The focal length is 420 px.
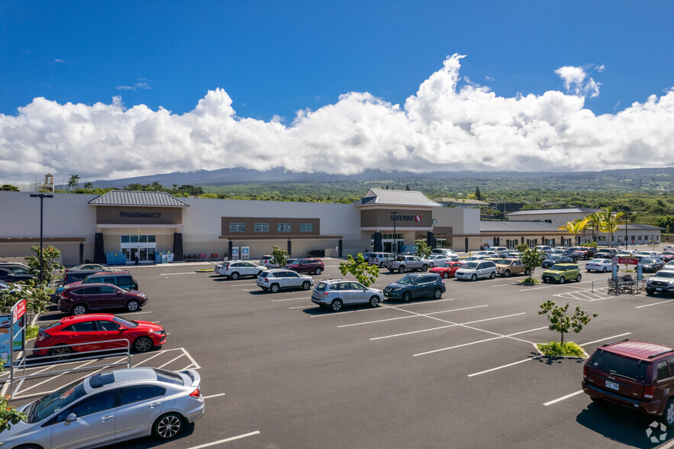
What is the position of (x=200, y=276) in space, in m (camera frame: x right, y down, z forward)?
(-12.07, 4.62, 37.12)

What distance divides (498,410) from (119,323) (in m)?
12.4

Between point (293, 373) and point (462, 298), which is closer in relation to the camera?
point (293, 373)

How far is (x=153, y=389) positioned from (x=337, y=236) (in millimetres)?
54244

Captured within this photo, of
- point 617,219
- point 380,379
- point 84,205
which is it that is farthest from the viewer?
point 617,219

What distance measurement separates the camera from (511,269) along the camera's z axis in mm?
37906

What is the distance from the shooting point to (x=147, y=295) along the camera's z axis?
88.5 ft

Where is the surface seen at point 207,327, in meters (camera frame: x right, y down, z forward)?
(-5.58, 4.45, 18.06)

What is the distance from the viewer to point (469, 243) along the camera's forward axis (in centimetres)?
7344

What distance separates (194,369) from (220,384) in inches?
70.9

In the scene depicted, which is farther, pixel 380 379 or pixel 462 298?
pixel 462 298

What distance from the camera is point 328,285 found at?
867 inches

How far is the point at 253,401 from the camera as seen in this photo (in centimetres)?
1038

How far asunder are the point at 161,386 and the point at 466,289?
80.9 ft

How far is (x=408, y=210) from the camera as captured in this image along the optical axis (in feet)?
213

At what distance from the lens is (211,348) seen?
14922 mm

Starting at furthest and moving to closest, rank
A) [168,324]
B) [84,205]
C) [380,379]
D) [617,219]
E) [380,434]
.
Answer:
[617,219], [84,205], [168,324], [380,379], [380,434]

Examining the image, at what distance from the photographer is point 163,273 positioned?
39281mm

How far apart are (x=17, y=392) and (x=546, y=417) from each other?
13209 mm

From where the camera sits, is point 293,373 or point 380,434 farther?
point 293,373

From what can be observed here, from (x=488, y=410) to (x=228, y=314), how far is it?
46.6ft

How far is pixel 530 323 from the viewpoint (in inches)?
758

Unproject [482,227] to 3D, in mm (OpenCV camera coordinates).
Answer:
(26561, 487, 76562)
